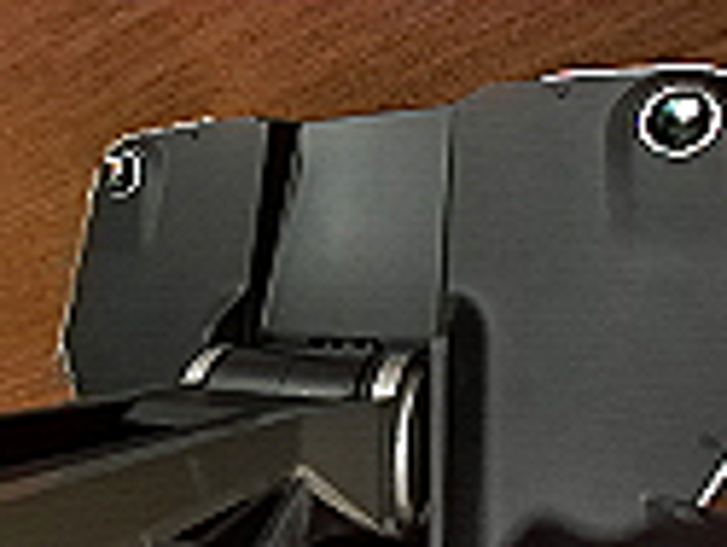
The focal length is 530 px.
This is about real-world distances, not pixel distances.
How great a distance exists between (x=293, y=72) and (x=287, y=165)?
13.36 inches

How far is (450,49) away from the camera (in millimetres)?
716

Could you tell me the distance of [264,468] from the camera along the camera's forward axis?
22.0cm

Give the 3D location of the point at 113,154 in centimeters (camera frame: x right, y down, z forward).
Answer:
(-27.4, -13.2, 59.4)

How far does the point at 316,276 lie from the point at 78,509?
14.20 inches

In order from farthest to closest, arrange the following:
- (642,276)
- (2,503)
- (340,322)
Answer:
(340,322)
(642,276)
(2,503)

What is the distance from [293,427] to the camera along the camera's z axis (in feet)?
0.811

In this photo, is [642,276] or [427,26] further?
[427,26]

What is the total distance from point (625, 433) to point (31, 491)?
357 millimetres

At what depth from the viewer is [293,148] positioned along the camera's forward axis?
0.550 m

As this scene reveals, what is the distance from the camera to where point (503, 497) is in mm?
384

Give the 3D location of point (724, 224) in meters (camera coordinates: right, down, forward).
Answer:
(0.259, -0.036, 0.362)

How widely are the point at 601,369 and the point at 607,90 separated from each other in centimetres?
22.2

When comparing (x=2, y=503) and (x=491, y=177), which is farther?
(x=491, y=177)

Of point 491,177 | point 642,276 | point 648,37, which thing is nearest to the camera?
point 642,276

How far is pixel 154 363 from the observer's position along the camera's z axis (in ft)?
1.725

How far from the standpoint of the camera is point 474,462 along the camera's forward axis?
389mm

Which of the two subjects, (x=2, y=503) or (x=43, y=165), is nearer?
(x=2, y=503)

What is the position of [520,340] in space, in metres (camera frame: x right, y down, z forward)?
(0.120, 0.051, 0.394)

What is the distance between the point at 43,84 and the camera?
1.019 metres

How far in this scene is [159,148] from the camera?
579 mm

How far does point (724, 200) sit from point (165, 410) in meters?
0.390

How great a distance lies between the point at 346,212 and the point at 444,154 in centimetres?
10.9
